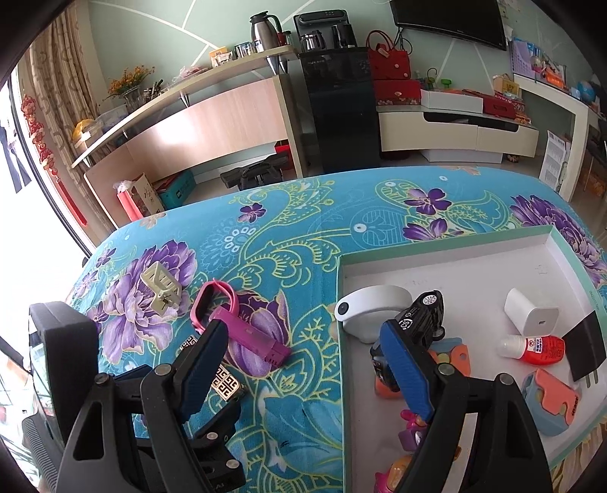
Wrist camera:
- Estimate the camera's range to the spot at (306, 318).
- The spot at (306, 318) has a depth from the camera of 201 millimeters.
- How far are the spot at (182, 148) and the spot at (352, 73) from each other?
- A straight line from the spot at (182, 148) to the spot at (352, 73) would be 1093 millimeters long.
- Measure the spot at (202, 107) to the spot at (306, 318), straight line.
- The Euclidean distance from the spot at (202, 107) to the spot at (306, 318) measures 1389 millimeters.
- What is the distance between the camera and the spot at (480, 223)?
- The range from the camera to the spot at (480, 223) is 222 millimeters.
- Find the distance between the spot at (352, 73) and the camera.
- From where the picture was taken, the spot at (352, 73) is about 784 millimeters away.
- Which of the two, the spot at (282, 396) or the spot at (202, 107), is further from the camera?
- From the camera's viewpoint, the farther of the spot at (282, 396) and the spot at (202, 107) is the spot at (202, 107).
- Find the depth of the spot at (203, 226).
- From the lens, the spot at (203, 226) is about 333 millimeters away.
